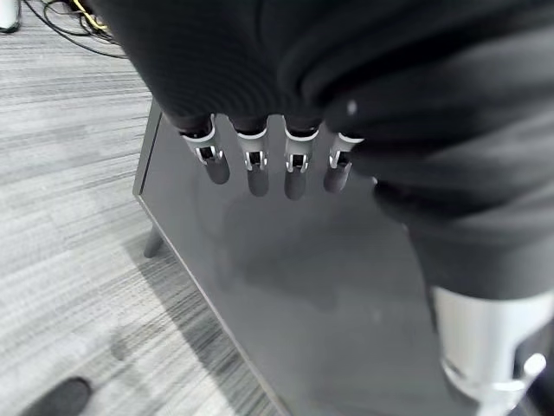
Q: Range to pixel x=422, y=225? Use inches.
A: It's roughly 2.5 in from the lens.
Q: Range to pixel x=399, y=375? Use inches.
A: It's roughly 10.2 in from the lens.
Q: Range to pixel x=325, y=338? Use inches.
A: It's roughly 12.1 in from the lens.
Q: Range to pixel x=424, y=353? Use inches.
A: It's roughly 9.3 in from the lens.
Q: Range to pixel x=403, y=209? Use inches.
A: It's roughly 2.6 in from the lens.
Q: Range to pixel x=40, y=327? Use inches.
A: It's roughly 18.3 in from the lens.
